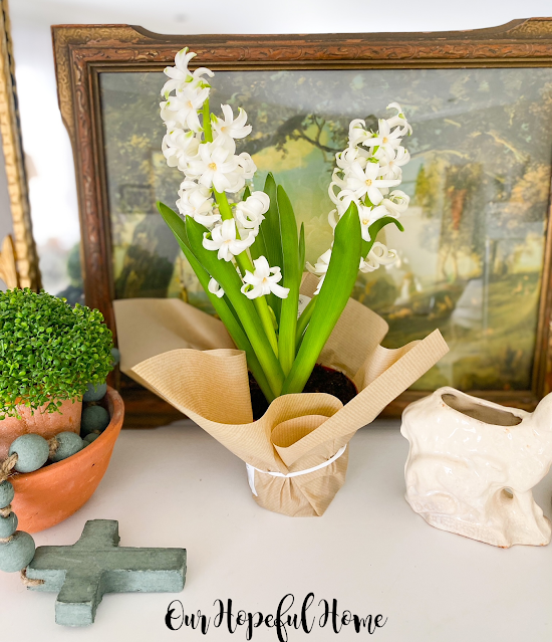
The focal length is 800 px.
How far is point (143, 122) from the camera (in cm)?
63.0
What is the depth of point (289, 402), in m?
0.52
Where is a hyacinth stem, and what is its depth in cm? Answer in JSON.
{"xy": [244, 255], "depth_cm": 53.2}
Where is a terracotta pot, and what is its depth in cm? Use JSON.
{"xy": [66, 478], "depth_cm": 52.9}
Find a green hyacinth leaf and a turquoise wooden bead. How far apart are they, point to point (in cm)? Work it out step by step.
Green hyacinth leaf: pixel (328, 297), depth ≈ 53.7 cm
Turquoise wooden bead: pixel (30, 452), depth ≈ 50.7 cm
Gap in the image plane ≈ 21.4 cm
Depth gap = 53.7 − 50.7 = 3.0 cm
Total distance = √(gap in the image plane² + depth gap²) = √(21.4² + 3.0²) = 21.6 cm
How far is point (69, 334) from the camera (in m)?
0.53
